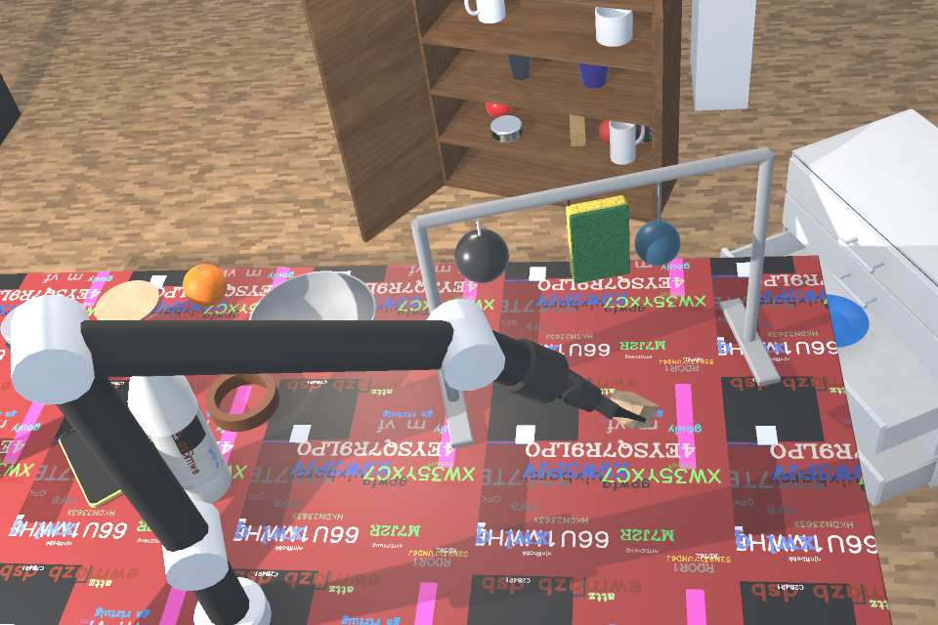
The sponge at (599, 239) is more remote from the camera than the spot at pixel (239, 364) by 0.30 meters.
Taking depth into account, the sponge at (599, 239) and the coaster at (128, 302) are 0.83 meters apart.
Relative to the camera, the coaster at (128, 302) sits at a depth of 1.68 meters.
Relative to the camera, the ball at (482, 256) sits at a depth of 1.24 meters.
